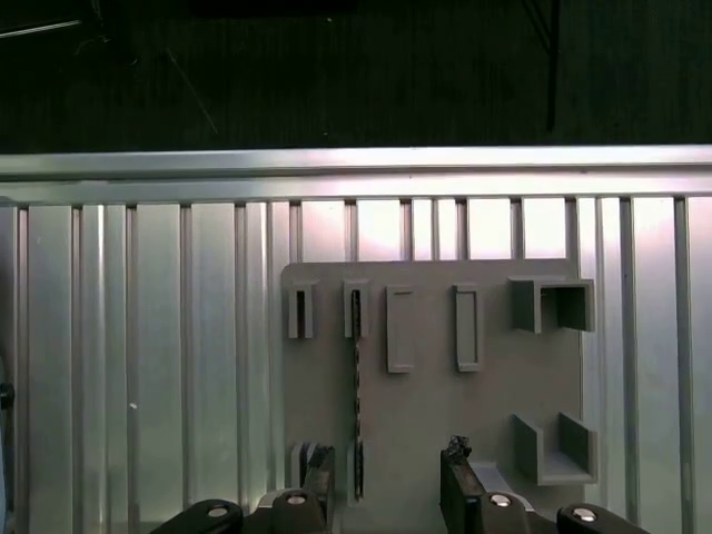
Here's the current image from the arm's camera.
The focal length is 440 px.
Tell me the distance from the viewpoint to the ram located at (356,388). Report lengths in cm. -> 29.8 centimetres
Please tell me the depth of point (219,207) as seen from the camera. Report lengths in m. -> 0.316 metres
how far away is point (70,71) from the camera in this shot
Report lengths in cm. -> 114.6 centimetres
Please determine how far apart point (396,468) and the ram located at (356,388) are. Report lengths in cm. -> 6.6 centimetres
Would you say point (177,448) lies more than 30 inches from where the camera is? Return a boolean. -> False
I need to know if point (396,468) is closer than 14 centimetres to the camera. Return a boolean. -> False
